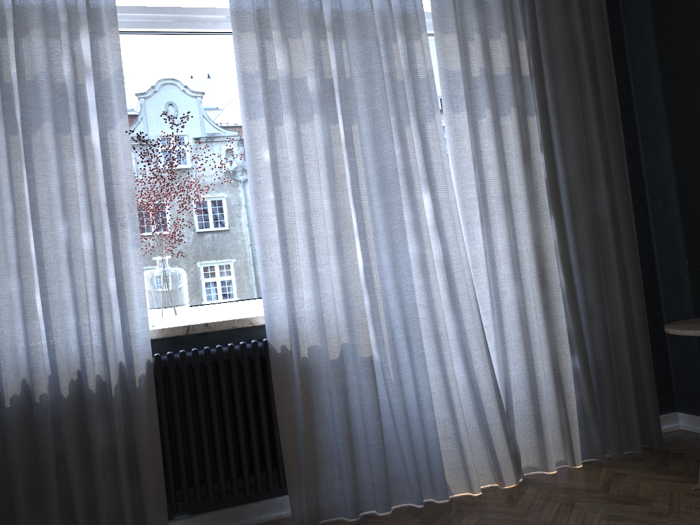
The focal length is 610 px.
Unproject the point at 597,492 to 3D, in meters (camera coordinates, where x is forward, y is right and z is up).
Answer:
(2.36, 0.96, -0.86)

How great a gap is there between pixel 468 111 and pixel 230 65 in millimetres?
1114

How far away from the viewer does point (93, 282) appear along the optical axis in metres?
2.21

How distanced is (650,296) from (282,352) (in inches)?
77.2

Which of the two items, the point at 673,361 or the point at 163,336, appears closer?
the point at 163,336

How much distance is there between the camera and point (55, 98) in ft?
7.18

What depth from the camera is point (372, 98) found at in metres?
2.54

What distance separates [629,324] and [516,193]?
2.80ft

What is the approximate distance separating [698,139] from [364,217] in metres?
1.65

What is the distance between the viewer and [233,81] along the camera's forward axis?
281cm

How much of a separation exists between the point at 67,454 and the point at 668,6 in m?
3.25

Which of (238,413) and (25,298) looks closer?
(25,298)

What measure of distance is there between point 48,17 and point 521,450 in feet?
8.39

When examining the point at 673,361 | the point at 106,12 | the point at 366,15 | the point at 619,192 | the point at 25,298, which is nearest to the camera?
the point at 25,298

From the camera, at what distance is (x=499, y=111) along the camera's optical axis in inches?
106

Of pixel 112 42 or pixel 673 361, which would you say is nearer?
pixel 112 42

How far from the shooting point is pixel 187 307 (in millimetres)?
2488

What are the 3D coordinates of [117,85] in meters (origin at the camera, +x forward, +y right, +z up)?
(2.29, -0.88, 0.71)

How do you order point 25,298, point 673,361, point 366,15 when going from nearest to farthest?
point 25,298
point 366,15
point 673,361

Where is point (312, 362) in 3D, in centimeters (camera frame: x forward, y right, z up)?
(243, -15, -36)

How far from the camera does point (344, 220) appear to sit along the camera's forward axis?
245 cm

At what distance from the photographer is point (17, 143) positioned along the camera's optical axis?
2.14m

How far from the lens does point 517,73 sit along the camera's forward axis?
9.01 ft
